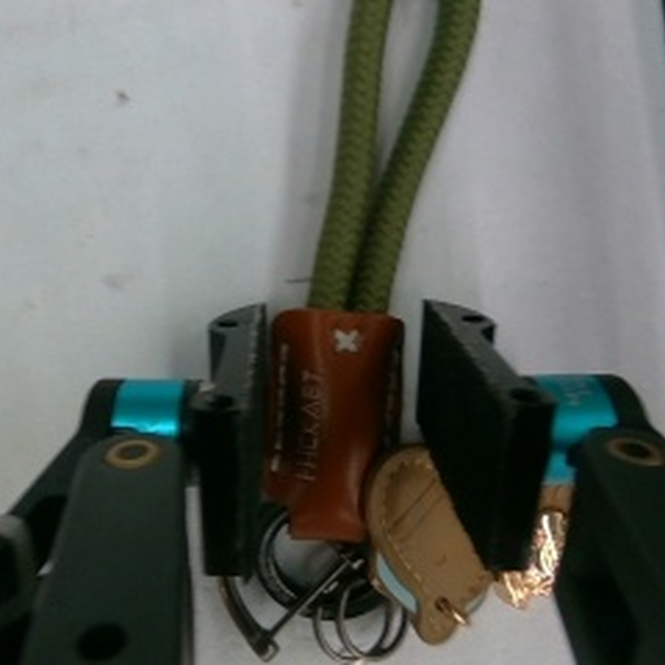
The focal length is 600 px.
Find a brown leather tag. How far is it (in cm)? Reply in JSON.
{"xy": [333, 417], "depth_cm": 9.8}
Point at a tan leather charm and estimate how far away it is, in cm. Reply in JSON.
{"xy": [422, 547], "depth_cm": 9.9}
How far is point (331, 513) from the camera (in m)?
0.10
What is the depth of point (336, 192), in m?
0.10
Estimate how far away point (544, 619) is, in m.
0.12
